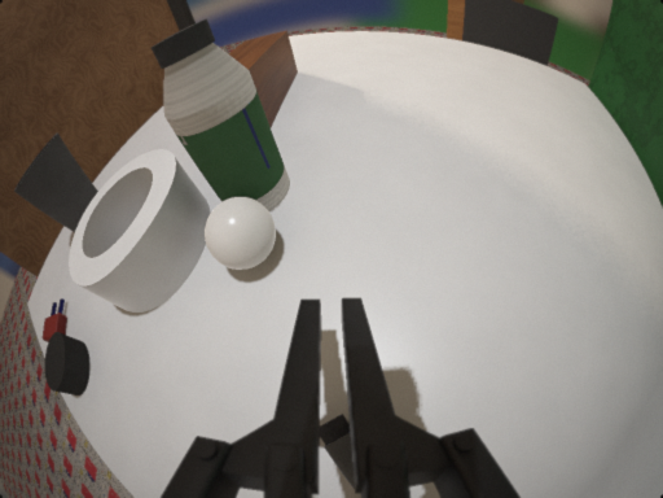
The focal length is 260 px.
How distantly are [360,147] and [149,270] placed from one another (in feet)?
0.55

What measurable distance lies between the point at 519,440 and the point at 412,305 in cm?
9.5

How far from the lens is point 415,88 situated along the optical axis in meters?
0.23

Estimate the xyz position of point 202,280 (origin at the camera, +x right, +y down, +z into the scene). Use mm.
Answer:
(-81, 20, 147)

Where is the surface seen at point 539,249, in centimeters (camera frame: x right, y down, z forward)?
(12.9, 0.0, 12.2)

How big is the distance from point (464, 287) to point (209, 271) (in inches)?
5.90

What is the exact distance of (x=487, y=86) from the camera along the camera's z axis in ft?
0.73

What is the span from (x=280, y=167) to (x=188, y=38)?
9.7 centimetres

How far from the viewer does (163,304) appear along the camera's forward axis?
14.3 cm

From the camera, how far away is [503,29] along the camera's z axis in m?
1.02

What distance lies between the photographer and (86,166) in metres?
0.38

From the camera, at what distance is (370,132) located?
0.19 metres

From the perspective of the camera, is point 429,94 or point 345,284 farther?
point 429,94

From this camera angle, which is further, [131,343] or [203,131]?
[131,343]

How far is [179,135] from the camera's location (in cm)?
10.7

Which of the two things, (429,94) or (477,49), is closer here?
(429,94)

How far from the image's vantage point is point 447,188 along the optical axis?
15.4 cm
